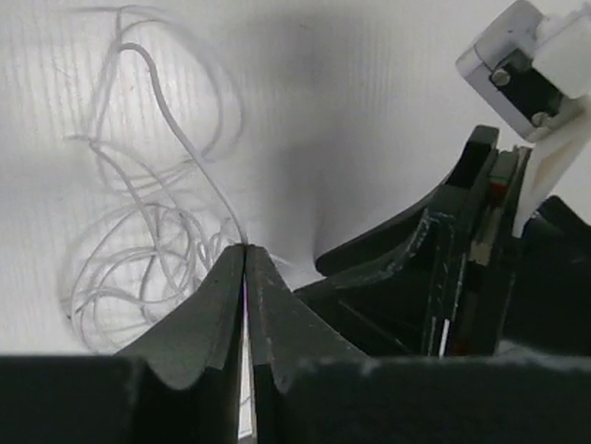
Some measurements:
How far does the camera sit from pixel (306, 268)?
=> 0.319 m
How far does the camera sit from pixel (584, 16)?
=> 0.169 m
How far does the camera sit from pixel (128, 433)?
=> 0.031 m
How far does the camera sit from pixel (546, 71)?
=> 0.175 m
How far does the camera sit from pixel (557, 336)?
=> 0.215 m
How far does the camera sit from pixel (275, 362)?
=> 0.075 m
